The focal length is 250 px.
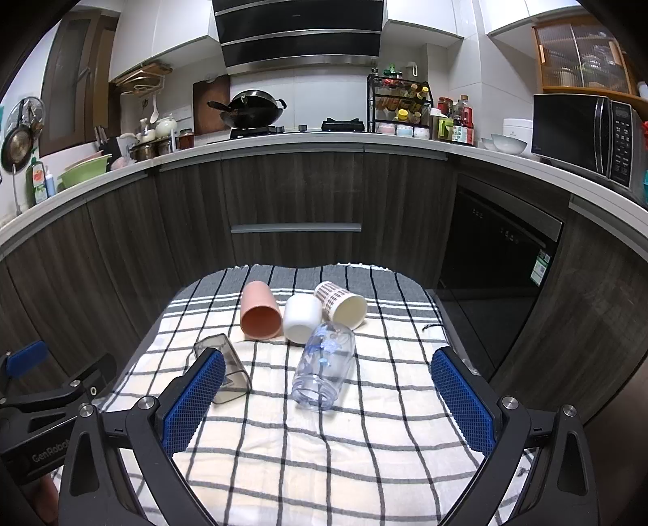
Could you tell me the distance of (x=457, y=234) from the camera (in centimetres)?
96.2

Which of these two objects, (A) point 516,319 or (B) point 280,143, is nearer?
(A) point 516,319

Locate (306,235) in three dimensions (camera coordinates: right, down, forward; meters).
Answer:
(-0.094, -0.194, 1.103)

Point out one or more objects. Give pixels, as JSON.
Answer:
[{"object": "clear bottle", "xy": [323, 370]}]

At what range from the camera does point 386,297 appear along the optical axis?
0.538 metres

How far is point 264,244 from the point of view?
3.706 feet

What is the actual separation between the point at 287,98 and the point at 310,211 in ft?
2.816

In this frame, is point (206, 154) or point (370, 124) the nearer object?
point (206, 154)

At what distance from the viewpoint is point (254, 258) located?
117.1 cm

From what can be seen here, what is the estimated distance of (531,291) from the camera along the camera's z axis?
50.0 cm

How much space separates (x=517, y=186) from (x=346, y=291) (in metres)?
0.593

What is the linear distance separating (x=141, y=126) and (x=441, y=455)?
2028 mm

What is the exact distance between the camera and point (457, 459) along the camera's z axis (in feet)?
0.734

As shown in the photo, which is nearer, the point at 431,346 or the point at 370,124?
the point at 431,346

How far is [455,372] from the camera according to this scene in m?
0.084

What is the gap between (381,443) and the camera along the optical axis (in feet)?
0.865

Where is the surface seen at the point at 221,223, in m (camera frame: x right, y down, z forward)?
(-0.498, -0.257, 1.076)

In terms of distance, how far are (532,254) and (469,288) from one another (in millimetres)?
390
